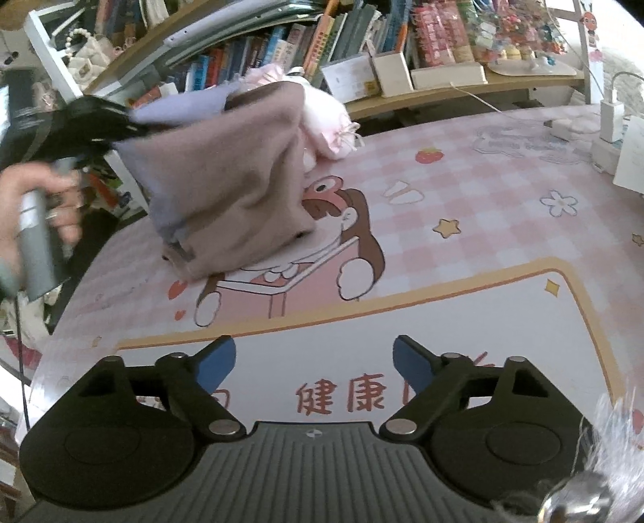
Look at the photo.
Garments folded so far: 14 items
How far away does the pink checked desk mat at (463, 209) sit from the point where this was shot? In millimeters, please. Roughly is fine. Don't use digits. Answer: two hundred sixty millimetres
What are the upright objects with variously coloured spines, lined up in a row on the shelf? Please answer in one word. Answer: Books
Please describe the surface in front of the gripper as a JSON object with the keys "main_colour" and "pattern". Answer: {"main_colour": "pink", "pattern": "checked"}
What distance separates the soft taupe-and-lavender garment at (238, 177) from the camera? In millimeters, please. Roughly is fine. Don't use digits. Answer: three hundred twenty-three millimetres
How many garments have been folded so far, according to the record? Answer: 14 items
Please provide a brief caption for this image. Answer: Gripper facing folded cloth on desk
